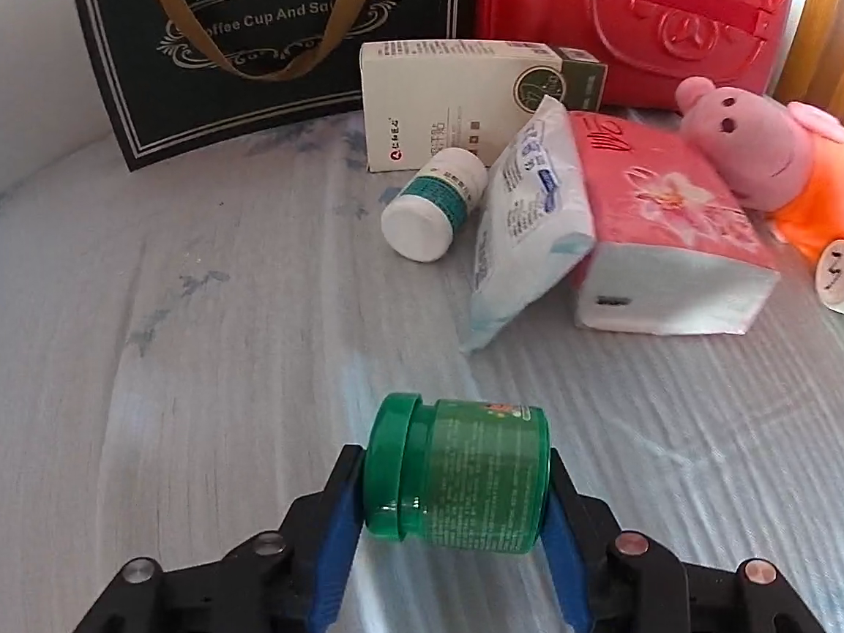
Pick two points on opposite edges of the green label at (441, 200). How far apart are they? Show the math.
Physical size ≈ 3.0 cm
Edges: (413, 180), (465, 218)
Size in the image = √((465 − 413)² + (218 − 180)²) = 64 px
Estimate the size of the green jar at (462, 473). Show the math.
Physical size ≈ 4.3 cm
Edges: (365, 463), (547, 483)
Size in the image = √((547 − 365)² + (483 − 463)²) = 183 px
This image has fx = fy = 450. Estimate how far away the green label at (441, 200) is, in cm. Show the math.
Distance = focal length × physical size / size in the image = 450 × 3.0 / 64 = 21.1 cm
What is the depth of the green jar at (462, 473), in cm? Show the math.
Distance = focal length × physical size / size in the image = 450 × 4.3 / 183 = 10.6 cm
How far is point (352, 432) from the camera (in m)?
0.158
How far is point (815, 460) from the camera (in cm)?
15.2
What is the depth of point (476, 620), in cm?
12.2
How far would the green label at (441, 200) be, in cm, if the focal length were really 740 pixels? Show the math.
Distance = focal length × physical size / size in the image = 740 × 3.0 / 64 = 34.7 cm
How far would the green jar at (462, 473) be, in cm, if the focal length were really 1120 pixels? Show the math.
Distance = focal length × physical size / size in the image = 1120 × 4.3 / 183 = 26.3 cm
